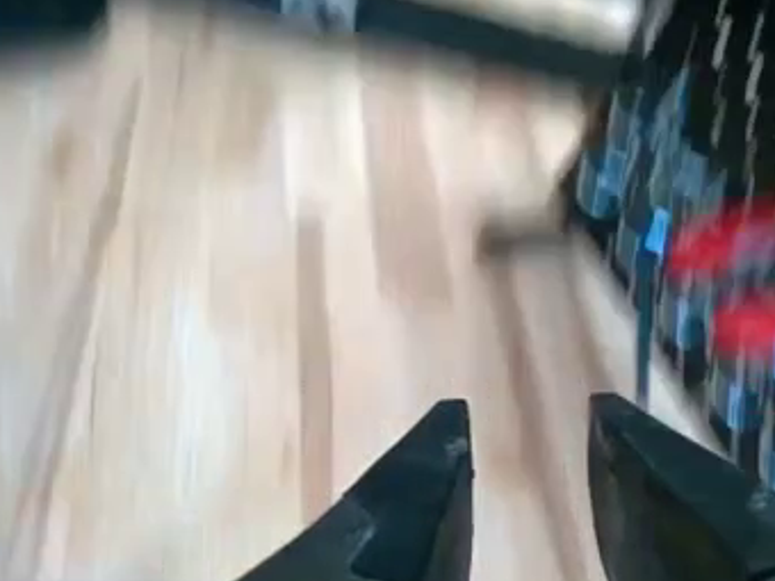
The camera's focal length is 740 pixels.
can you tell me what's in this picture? it's a blurry view of a light striped surface with two dark gripper fingers at the bottom, a dark bar across the top, and a jumble of black, blue and red on the right.
how far forward along the gripper's pointing direction is the spot at (773, 322) relative to the finger tips
(Unit: cm) No need to be exact. Answer in JSON. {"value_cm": 16}
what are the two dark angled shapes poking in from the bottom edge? gripper fingers
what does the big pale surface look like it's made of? wood
Whether the spot at (773, 322) is to the gripper's right. Answer in JSON. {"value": true}
